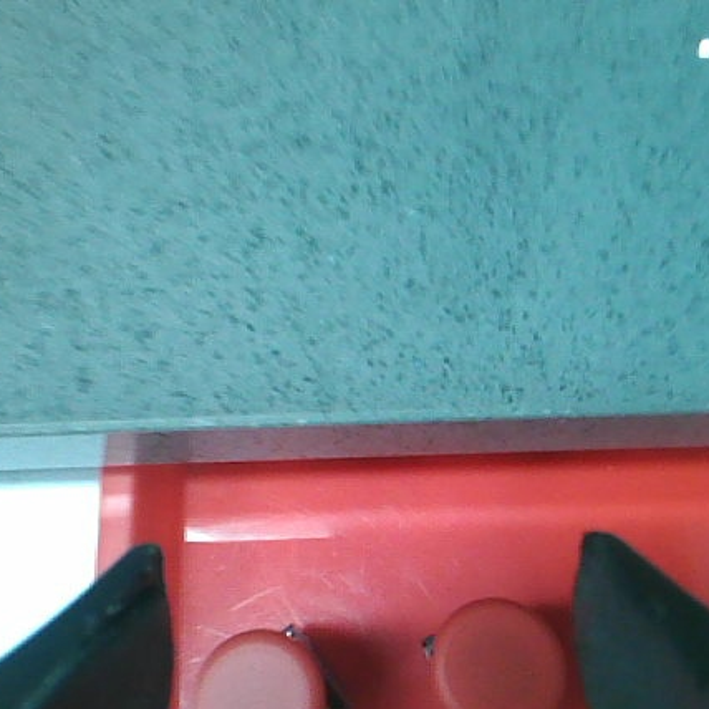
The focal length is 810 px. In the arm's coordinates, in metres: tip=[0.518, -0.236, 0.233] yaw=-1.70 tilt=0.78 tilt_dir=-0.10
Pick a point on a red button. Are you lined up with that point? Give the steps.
Red button: pixel (260, 686)
Going straight down, the gripper lands at: (407, 689)
Error right in the picture ≈ -0.041 m
Error up in the picture ≈ -0.002 m
Picture right, in the arm's axes = (cos(yaw), sin(yaw)) = (cos(-1.70), sin(-1.70)) = (-0.129, -0.992)
Picture up, in the arm's axes = (-sin(yaw), cos(yaw)) = (0.992, -0.129)
Move = error right * picture right + error up * picture up = -0.041 * (-0.129, -0.992) + (-0.002) * (0.992, -0.129) = (0.003, 0.041) m
Goal = tip + move = (0.518, -0.236) + (0.003, 0.041) = (0.521, -0.195) m
Distance to move = sqrt(0.003^2 + 0.041^2) = 0.041 m
Lined up (within 0.02 m)? 0.041 >= 0.02, so no
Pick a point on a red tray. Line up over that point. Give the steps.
Red tray: pixel (360, 554)
Going straight down, the gripper lands at: (407, 689)
Error right in the picture ≈ -0.016 m
Error up in the picture ≈ 0.049 m
Picture right, in the arm's axes = (cos(yaw), sin(yaw)) = (cos(-1.70), sin(-1.70)) = (-0.129, -0.992)
Picture up, in the arm's axes = (-sin(yaw), cos(yaw)) = (0.992, -0.129)
Move = error right * picture right + error up * picture up = -0.016 * (-0.129, -0.992) + 0.049 * (0.992, -0.129) = (0.051, 0.010) m
Goal = tip + move = (0.518, -0.236) + (0.051, 0.010) = (0.569, -0.226) m
Distance to move = sqrt(0.051^2 + 0.010^2) = 0.052 m
Already lined up (within 0.02 m)? 0.052 >= 0.02, so no
